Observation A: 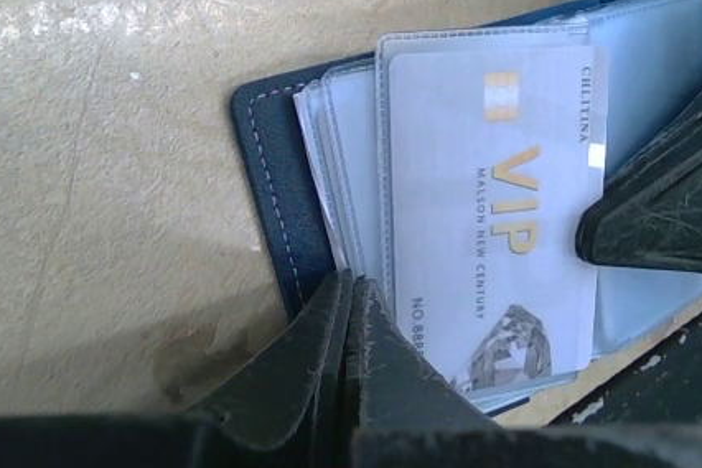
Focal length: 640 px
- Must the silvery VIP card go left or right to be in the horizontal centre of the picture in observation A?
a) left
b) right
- a
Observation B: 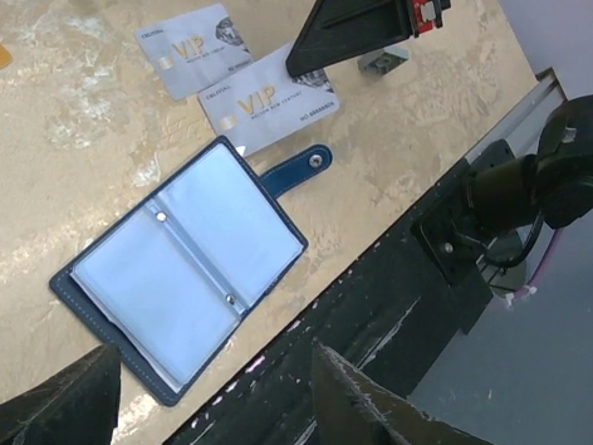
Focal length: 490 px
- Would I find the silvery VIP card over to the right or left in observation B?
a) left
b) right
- a
